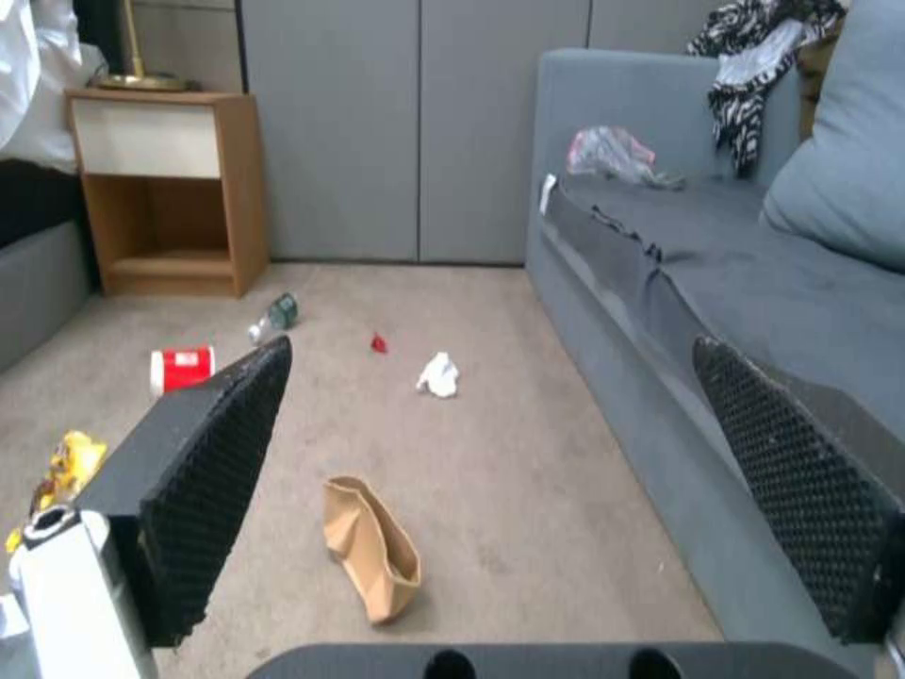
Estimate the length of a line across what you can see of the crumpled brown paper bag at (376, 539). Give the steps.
Physical span ≈ 10.3 cm
Endpoints: (336, 563), (401, 526)
Span in pixels = sqrt((401 - 336)^2 + (563 - 526)^2) = 75 px
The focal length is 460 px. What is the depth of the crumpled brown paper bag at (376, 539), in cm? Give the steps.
Distance from the camera = focal length * physical span / span in pixels = 460 * 10.3 / 75 = 63.2 cm
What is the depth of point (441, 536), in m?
0.676
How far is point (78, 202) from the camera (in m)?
1.193
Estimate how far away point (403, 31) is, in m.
1.396
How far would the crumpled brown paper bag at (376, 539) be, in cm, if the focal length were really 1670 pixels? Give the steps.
Distance from the camera = focal length * physical span / span in pixels = 1670 * 10.3 / 75 = 229.3 cm
